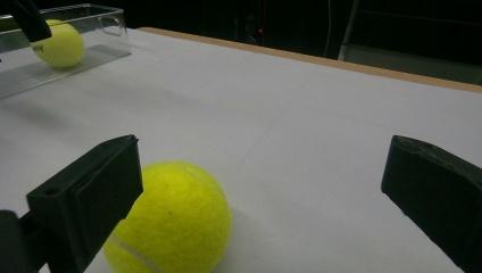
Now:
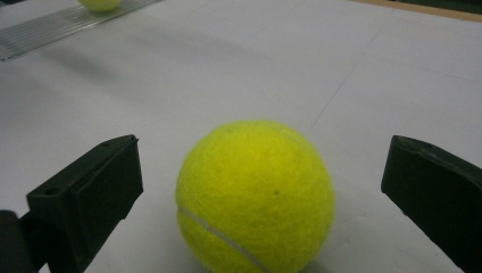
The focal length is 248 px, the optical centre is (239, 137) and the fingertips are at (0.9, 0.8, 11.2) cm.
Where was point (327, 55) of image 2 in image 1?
[260, 103]
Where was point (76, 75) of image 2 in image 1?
[31, 125]
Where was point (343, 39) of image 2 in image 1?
[275, 90]
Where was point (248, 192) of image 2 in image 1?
[149, 214]
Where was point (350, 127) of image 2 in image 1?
[271, 164]
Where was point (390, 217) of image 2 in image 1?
[293, 236]
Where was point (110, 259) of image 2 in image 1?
out of view
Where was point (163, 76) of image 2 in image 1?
[113, 125]
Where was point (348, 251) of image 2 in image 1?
[255, 266]
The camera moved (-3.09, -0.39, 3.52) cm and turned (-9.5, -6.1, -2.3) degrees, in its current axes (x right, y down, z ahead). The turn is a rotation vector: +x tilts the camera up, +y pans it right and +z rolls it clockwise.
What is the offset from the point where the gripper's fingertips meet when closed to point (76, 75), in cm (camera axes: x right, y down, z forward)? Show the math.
In image 1: (31, 125)
Lens distortion: small
With the camera's turn undone = (31, 125) rotated by (9.5, 6.1, 2.3) degrees = (70, 78)
Shift in x = 70 − 76 = -6 px, too small to triangulate
Estimated depth ≈ 23.7 cm
Right of the camera ≈ -15.8 cm
Down from the camera ≈ -6.0 cm
From the fingertips = (right, down, depth) − fingertips = (-15.8, -6.0, 23.7) − (0.9, 0.8, 11.2) = (-16.7, -6.8, 12.5) cm
Between the fingers? no
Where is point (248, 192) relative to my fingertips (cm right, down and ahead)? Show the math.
In image 1: (149, 214)
Lens distortion: small
With the camera's turn undone = (149, 214) rotated by (9.5, 6.1, 2.3) degrees = (178, 166)
Shift in x = 178 − 248 = -70 px
Pixels from centre = 178 − 239 = -61 px
Depth = (focal length × move right − pixels from centre × move ahead) / shift = (248 × (-3.09) − (-61) × 3.52) / (-70) = (-766.32 − (-214.72)) / (-70) = -551.6 / (-70) = 7.9 cm
Right of the camera = (x − centre x) × depth / focal length = (248 − 239) × 7.9 / 248 = 0.3 cm
Down from the camera = (y − centre y) × depth / focal length = (192 − 137) × 7.9 / 248 = 1.8 cm
From the fingertips = (right, down, depth) − fingertips = (0.3, 1.8, 7.9) − (0.9, 0.8, 11.2) = (-0.6, 1.0, -3.3) cm
Between the fingers? maybe
